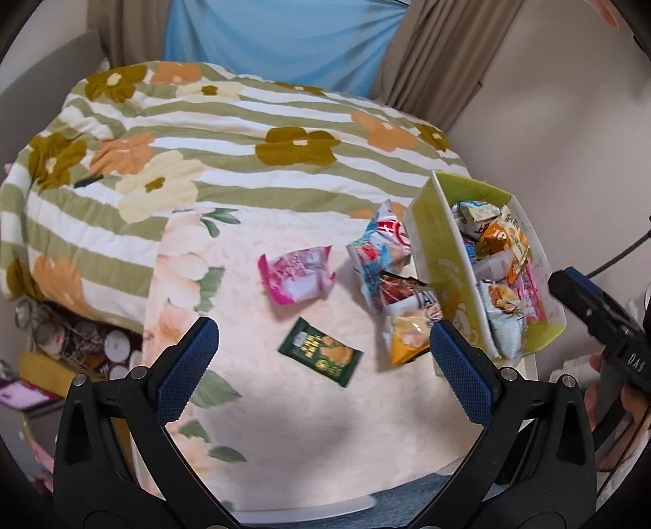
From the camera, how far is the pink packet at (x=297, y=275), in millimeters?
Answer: 301 millimeters
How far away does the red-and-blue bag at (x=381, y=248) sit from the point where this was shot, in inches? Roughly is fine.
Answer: 12 inches
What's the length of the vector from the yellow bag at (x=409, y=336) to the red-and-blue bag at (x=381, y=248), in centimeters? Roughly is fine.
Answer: 12 centimeters
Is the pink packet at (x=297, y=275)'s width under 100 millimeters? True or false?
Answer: true
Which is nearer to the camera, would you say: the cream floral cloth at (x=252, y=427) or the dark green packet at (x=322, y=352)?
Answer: the cream floral cloth
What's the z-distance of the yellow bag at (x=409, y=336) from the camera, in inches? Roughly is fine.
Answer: 11 inches
